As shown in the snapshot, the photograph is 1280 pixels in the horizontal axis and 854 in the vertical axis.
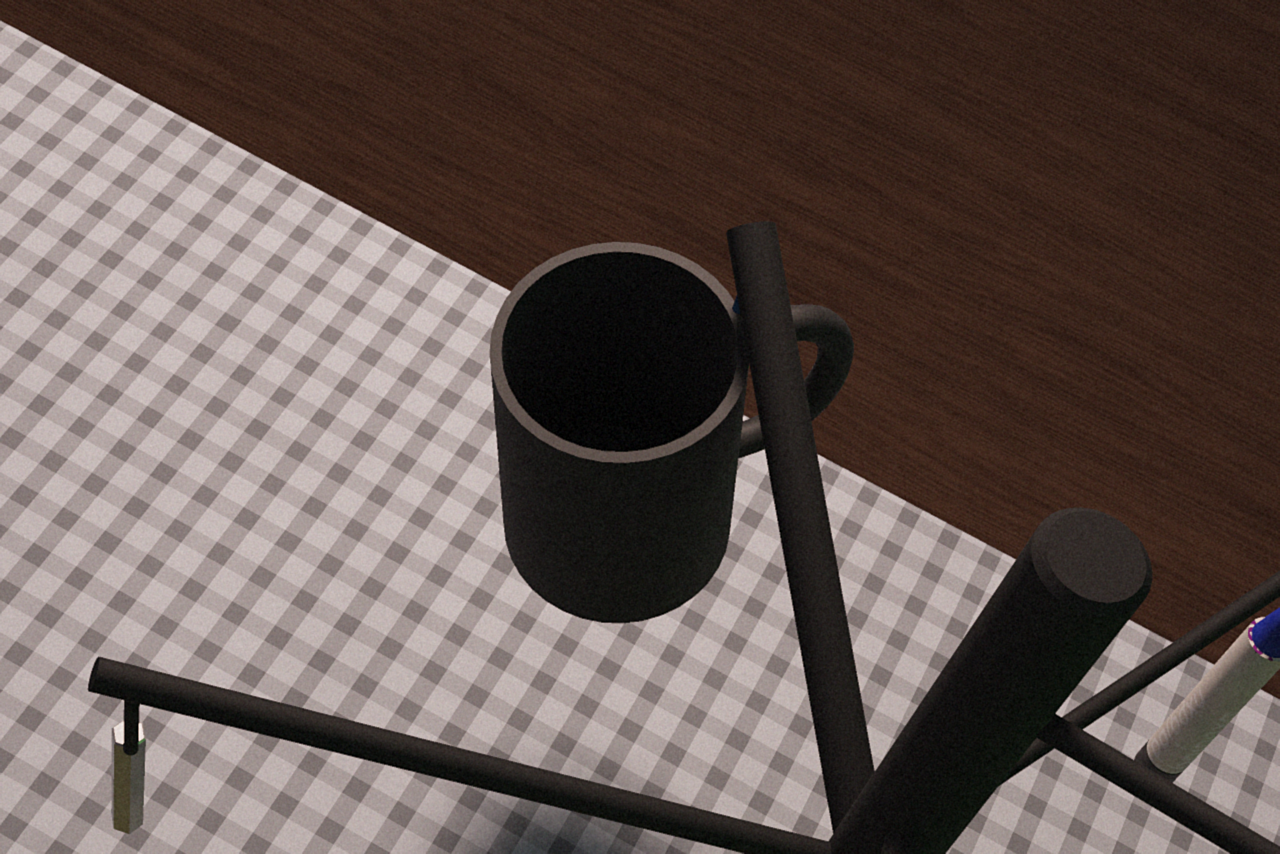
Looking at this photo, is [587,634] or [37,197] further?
[37,197]

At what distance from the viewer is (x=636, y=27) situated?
210.8cm

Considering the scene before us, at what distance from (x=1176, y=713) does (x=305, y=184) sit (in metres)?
0.383

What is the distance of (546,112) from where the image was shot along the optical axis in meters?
2.024

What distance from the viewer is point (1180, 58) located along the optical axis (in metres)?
2.238

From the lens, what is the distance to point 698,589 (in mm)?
624

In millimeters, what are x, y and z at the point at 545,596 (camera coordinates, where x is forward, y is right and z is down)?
(621, -27, 48)

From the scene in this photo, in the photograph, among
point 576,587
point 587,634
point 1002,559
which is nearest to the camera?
point 576,587

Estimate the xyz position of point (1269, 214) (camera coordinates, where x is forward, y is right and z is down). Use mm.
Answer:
(2138, 614, -207)

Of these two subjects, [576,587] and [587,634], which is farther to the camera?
[587,634]

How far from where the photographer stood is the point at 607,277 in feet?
1.907

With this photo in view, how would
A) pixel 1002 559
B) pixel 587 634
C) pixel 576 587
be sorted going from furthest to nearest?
pixel 1002 559
pixel 587 634
pixel 576 587

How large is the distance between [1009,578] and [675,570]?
19.4 cm

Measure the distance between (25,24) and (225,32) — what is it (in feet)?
0.577

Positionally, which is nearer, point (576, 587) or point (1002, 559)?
point (576, 587)

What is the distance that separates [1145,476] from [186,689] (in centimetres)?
156.0

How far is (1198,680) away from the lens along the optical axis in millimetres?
786

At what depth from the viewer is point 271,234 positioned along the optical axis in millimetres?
815

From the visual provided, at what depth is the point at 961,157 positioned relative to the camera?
2098mm

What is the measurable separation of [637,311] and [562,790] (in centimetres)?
15.4

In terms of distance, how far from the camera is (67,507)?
2.408ft

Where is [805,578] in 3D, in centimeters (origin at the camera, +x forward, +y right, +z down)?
(53.2, 4.0, 3.7)

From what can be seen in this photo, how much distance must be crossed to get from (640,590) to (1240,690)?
0.565 ft
